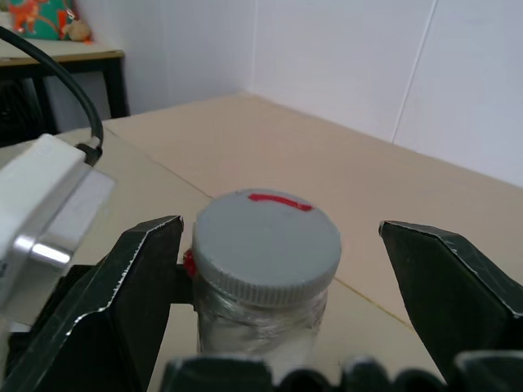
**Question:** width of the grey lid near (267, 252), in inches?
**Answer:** 1.6 inches

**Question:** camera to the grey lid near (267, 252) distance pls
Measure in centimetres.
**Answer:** 8.1 centimetres

